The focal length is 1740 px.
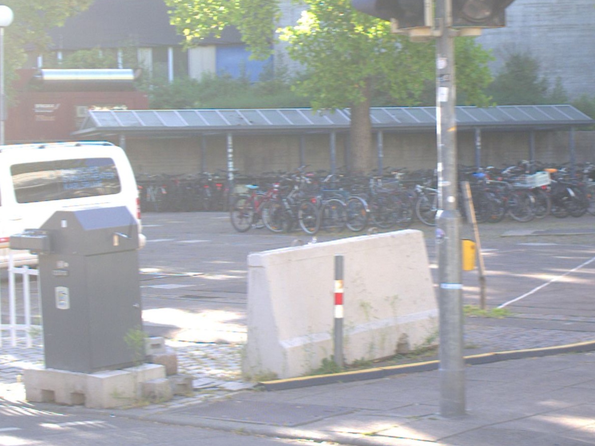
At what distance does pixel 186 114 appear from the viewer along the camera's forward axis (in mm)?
47860

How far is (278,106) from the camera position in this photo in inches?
1935

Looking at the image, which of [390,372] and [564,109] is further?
[564,109]

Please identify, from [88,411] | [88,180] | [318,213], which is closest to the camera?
[88,411]

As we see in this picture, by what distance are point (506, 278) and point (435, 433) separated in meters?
10.8

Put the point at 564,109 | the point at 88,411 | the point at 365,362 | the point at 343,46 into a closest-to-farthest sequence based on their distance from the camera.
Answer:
the point at 88,411 → the point at 365,362 → the point at 343,46 → the point at 564,109

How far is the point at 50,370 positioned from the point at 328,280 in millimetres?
2282

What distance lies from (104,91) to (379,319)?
37167mm

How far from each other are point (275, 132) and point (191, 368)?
124 feet

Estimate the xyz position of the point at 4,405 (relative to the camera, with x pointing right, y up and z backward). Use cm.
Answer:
(-226, -140, -1338)

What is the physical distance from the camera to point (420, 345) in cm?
1433

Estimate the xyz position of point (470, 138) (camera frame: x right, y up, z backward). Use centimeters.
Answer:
(524, 254, -5270)

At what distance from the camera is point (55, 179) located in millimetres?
23803

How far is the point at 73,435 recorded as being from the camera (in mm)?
11392

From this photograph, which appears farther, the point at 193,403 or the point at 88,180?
the point at 88,180

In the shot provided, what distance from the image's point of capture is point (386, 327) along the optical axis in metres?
14.1

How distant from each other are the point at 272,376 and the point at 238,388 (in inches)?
11.6

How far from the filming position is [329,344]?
13536 millimetres

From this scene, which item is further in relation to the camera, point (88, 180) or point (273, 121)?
point (273, 121)

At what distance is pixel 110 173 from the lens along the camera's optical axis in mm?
24100

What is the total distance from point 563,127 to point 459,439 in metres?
44.2

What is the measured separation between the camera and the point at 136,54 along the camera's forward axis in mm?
58741

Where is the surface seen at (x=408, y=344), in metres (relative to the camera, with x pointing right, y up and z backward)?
(0.91, -0.98, -14.19)
